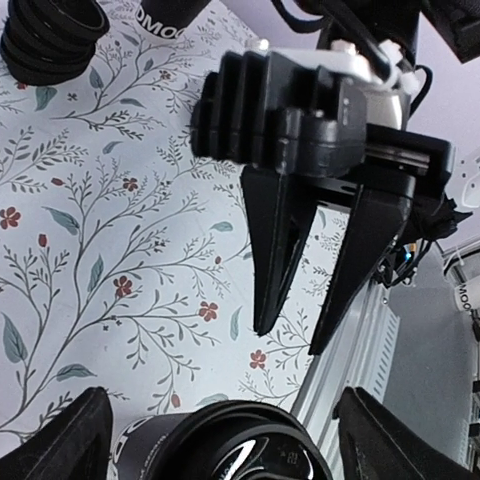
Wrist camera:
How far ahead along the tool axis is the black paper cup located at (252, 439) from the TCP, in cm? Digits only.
0.7
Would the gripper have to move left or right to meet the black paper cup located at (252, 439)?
right
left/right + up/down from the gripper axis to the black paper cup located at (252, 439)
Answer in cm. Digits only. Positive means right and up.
[1.0, -3.3]
